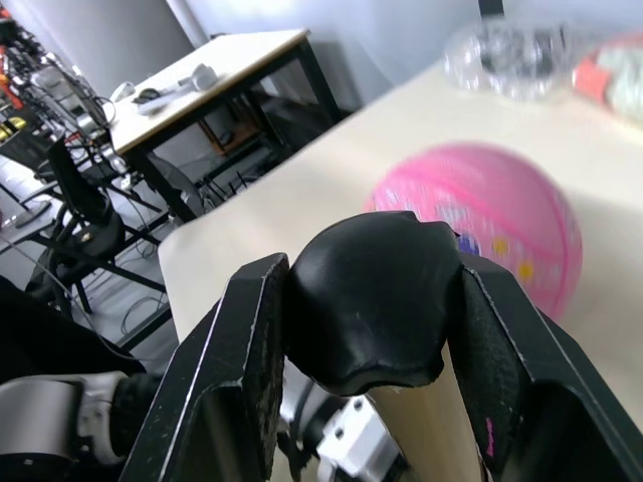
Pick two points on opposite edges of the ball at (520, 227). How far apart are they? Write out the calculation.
Physical span ≈ 13.9 cm
Opposite edges: (408, 159), (581, 265)
Span in pixels = √((581 - 408)² + (265 - 159)²) = 203 px
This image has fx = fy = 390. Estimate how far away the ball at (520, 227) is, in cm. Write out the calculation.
Depth = focal length · physical span / span in pixels = 390 · 13.9 / 203 = 26.7 cm
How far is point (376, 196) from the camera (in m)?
0.32
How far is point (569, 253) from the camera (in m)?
0.25
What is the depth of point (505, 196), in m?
0.25
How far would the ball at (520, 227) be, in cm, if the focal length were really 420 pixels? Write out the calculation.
Depth = focal length · physical span / span in pixels = 420 · 13.9 / 203 = 28.8 cm
